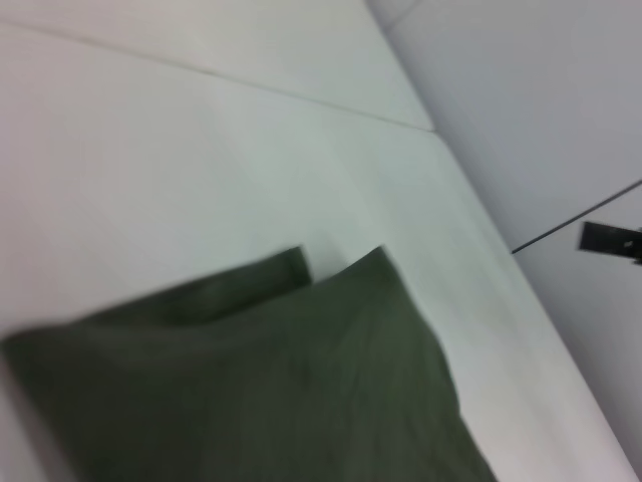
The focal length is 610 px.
Prompt: The folded shirt at 252,393 is how far from the camera?
A. 5.3 inches
B. 48.9 inches
C. 11.1 inches
D. 23.3 inches
Response: C

Prompt: Compute the depth of the spot at pixel 94,147 in camera coordinates.
A. 22.3 inches
B. 8.2 inches
C. 36.7 inches
D. 13.5 inches
Response: D

Prompt: From the camera, how far is the spot at pixel 235,74?
A. 35.1 inches
B. 20.0 inches
Response: B

Prompt: Is the camera closer to the spot at pixel 148,375 than to the spot at pixel 485,334?
A. Yes
B. No
Response: A

Prompt: I need the actual distance from the spot at pixel 125,453 to the folded shirt at 252,393, not the on-screen one.
A. 1.4 inches
B. 4.4 inches
C. 2.5 inches
Response: C

Prompt: The spot at pixel 50,47 — depth?
A. 14.2 inches
B. 28.7 inches
C. 20.2 inches
Response: A

